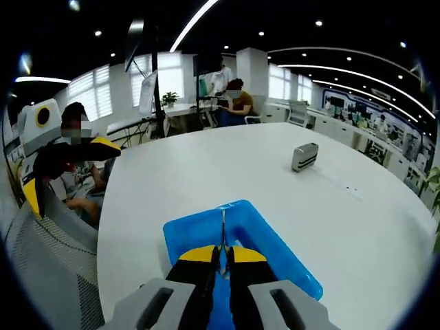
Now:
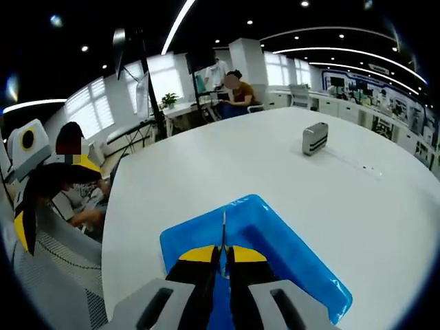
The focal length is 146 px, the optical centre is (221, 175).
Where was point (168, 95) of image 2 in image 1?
[169, 94]
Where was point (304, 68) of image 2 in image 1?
[307, 85]
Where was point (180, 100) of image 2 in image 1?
[180, 100]
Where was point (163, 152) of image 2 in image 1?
[162, 150]
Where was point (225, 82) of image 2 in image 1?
[227, 89]
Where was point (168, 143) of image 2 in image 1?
[167, 142]
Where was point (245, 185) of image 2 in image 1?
[237, 192]
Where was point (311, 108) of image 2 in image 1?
[307, 125]
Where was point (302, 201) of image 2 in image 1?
[285, 211]
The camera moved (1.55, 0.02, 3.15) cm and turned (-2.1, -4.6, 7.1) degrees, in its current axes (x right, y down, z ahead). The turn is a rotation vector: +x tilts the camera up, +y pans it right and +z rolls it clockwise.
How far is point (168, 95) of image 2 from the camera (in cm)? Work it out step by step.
Same point in image 1: (169, 94)
Lens distortion: too large to triangulate
Depth ≈ 249.5 cm
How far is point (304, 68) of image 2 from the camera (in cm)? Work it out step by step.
Same point in image 1: (307, 85)
Lens distortion: too large to triangulate
Depth ≈ 419.2 cm
